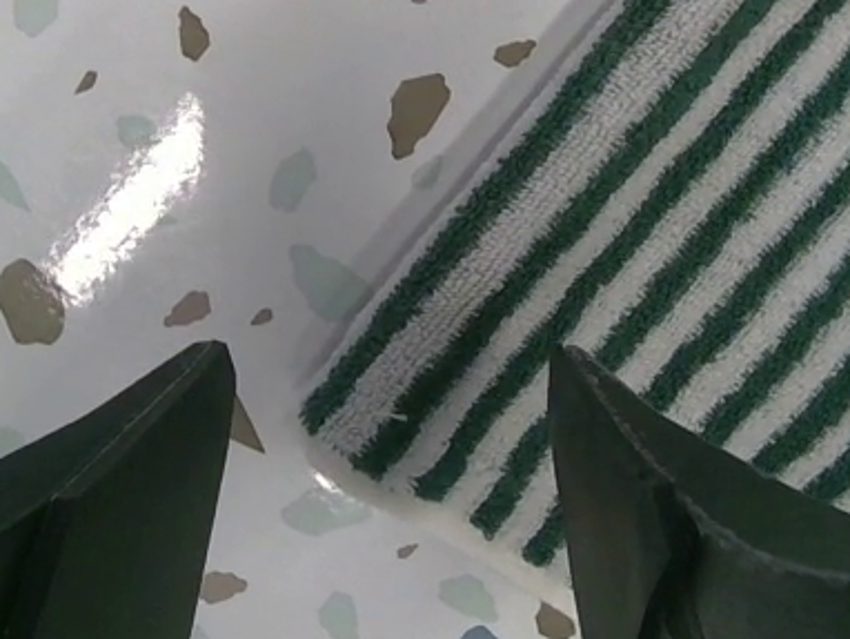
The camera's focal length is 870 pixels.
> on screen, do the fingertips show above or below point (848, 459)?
above
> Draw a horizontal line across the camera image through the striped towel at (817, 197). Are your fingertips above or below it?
below
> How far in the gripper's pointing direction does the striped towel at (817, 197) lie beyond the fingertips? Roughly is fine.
5 centimetres
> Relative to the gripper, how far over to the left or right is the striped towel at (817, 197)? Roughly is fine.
right by 9 centimetres
